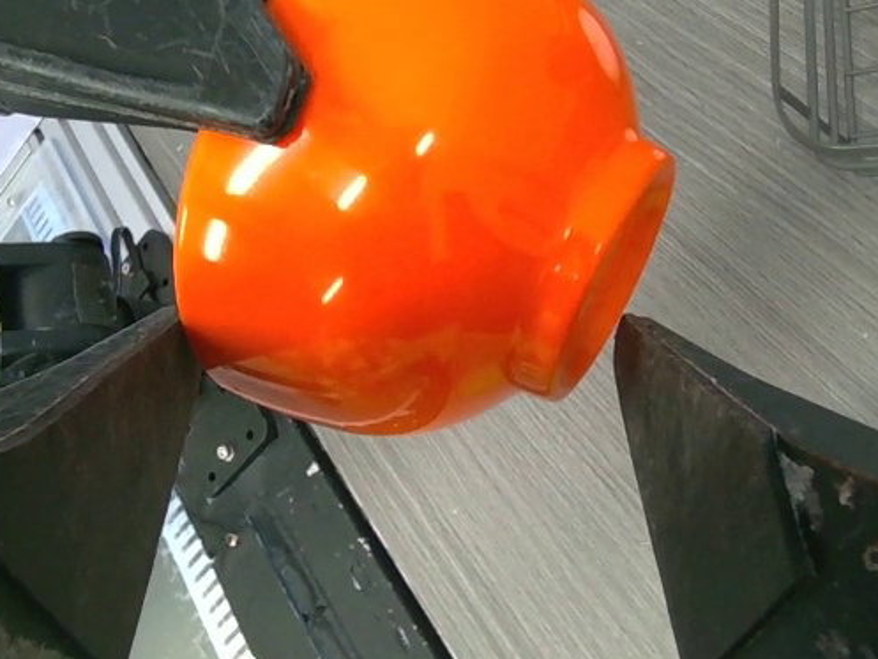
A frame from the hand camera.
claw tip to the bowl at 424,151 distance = 47 millimeters
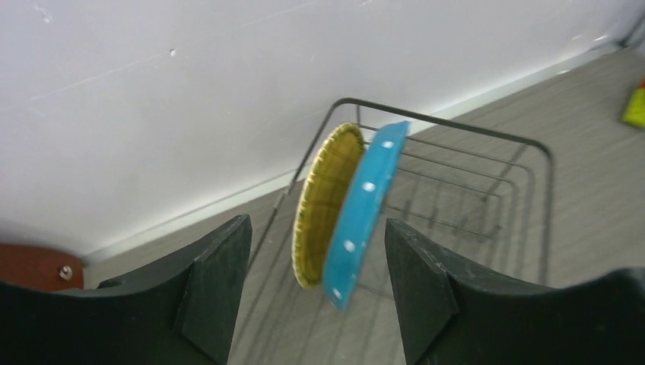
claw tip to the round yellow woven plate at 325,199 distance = 143 millimeters
